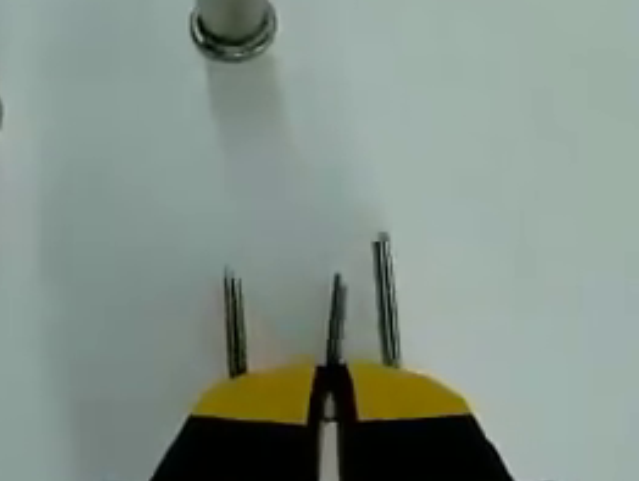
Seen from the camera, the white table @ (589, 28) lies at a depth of 17 centimetres.
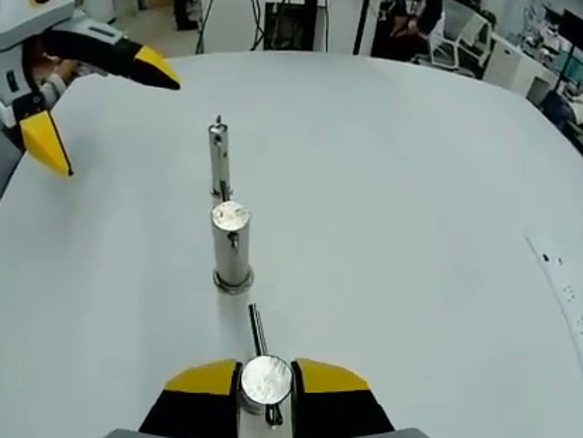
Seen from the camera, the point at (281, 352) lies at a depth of 17 centimetres.
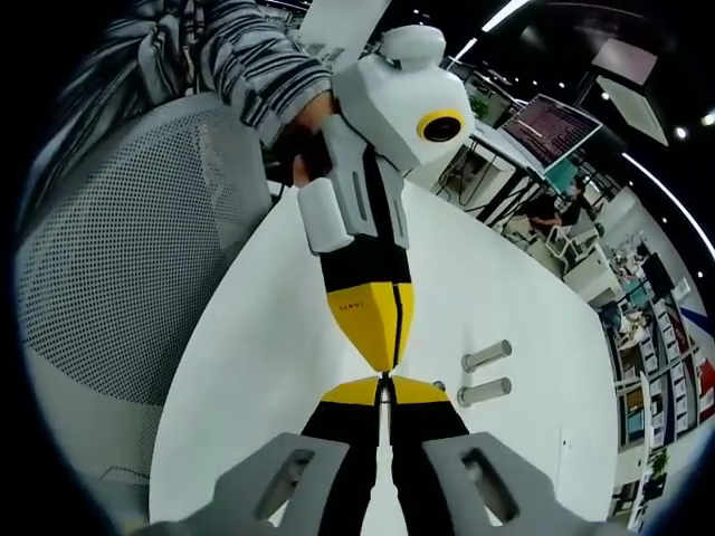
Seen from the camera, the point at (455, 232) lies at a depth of 42 centimetres.
